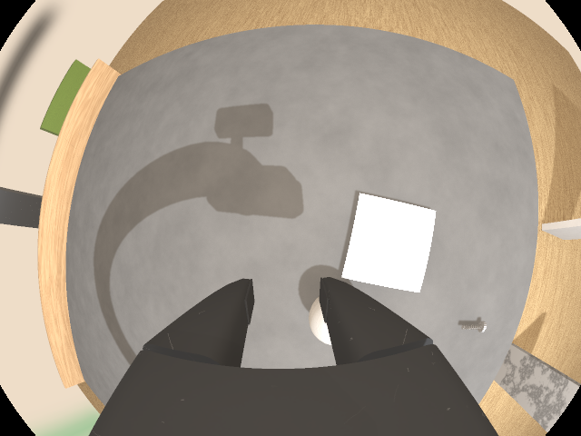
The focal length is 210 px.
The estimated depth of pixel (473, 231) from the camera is 18.0 cm.
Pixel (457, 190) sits 19.0 cm from the camera.
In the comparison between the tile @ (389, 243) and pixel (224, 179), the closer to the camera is the tile @ (389, 243).
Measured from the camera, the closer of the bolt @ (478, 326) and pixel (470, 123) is the bolt @ (478, 326).
